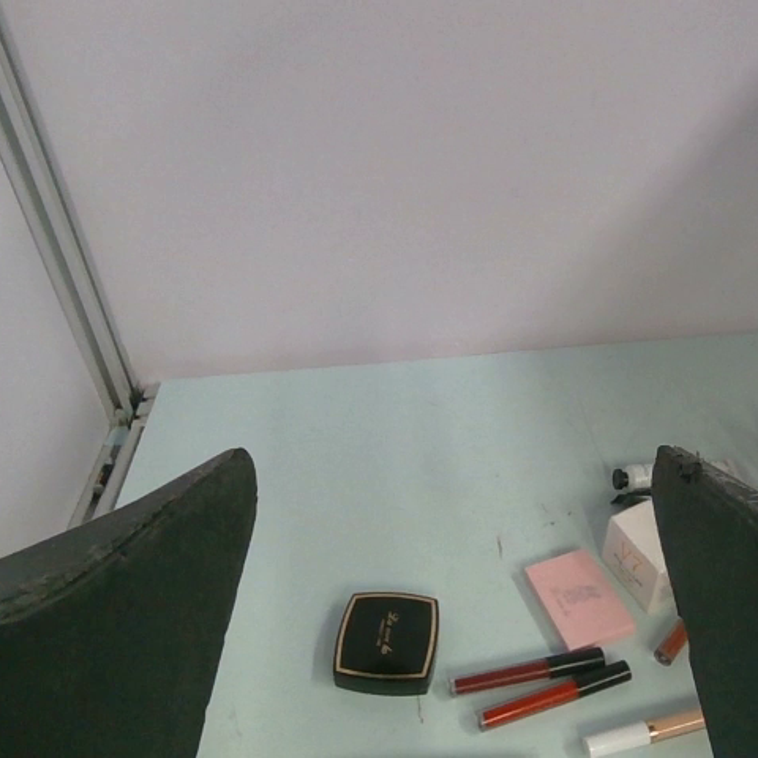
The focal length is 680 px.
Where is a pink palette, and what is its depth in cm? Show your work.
Location: (588, 615)
Edge pixels: (557, 558), (605, 643)
Span in pixels = sqrt((605 - 557)^2 + (643 - 558)^2) = 98 px
Real span ≈ 7.1 cm
Distance from the camera = focal length * real span / span in pixels = 680 * 7.1 / 98 = 49.3 cm
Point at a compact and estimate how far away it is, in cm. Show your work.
Location: (389, 624)
Edge pixels: (380, 693), (392, 592)
Span in pixels = sqrt((392 - 380)^2 + (693 - 592)^2) = 102 px
Real span ≈ 6.7 cm
Distance from the camera = focal length * real span / span in pixels = 680 * 6.7 / 102 = 44.7 cm
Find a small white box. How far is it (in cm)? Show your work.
Location: (630, 553)
Edge pixels: (623, 511), (645, 611)
Span in pixels = sqrt((645 - 623)^2 + (611 - 511)^2) = 102 px
Real span ≈ 7.2 cm
Distance from the camera = focal length * real span / span in pixels = 680 * 7.2 / 102 = 48.0 cm
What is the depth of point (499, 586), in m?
0.504
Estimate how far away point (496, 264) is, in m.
0.697
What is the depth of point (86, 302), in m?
0.653
